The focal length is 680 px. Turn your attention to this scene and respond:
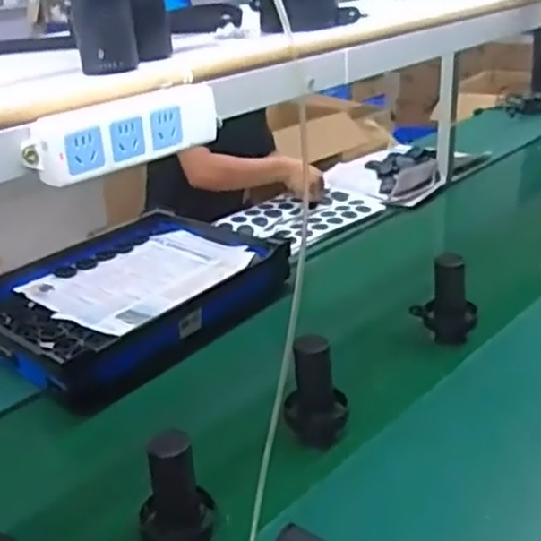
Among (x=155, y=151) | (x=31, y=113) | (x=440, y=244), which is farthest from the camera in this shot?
(x=440, y=244)

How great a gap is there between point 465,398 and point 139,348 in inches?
22.32

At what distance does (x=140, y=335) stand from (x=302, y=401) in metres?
0.361

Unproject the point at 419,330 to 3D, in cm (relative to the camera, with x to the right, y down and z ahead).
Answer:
(29.1, 11.4, 138.8)

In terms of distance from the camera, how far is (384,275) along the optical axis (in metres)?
1.997

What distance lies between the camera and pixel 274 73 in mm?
702

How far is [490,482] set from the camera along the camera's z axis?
98.3 centimetres

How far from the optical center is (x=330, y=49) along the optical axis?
752 mm

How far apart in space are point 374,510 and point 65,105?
2.244 feet

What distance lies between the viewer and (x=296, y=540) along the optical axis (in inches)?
32.69

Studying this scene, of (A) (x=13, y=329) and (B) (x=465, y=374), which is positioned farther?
(A) (x=13, y=329)

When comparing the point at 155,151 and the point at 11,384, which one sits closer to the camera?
the point at 155,151

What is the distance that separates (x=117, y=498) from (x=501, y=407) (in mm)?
591

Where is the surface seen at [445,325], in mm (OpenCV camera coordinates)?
(321, 98, 1305)

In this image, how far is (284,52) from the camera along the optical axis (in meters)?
0.708

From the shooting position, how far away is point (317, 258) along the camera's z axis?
1774 millimetres

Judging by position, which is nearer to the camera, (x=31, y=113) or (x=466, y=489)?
(x=31, y=113)

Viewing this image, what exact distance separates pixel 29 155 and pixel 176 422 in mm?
695

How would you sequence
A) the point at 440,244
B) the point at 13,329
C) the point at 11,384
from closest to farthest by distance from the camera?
the point at 11,384, the point at 13,329, the point at 440,244

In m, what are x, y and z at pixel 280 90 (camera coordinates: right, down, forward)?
(0.010, -0.193, 0.717)

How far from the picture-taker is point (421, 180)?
6.802ft

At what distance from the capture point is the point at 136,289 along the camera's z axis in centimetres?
150.3

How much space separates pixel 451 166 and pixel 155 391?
1.298m
